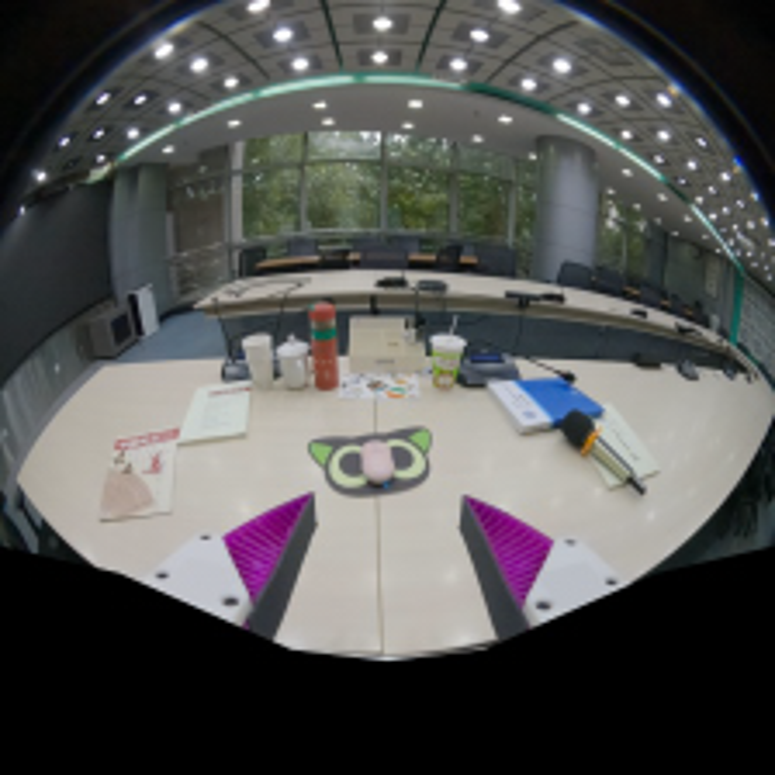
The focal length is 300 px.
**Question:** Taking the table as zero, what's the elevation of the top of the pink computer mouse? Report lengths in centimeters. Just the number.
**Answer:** 3.2

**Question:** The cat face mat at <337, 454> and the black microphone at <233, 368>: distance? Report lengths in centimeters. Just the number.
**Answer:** 49.2

